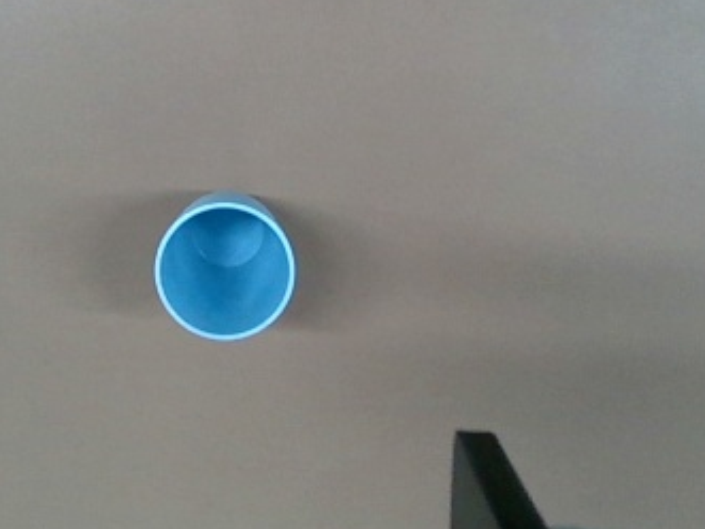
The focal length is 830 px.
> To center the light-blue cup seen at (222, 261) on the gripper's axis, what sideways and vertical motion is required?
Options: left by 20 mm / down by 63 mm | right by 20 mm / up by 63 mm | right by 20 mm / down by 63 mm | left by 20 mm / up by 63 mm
left by 20 mm / down by 63 mm
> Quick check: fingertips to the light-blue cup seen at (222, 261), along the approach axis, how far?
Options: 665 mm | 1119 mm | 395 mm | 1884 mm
395 mm
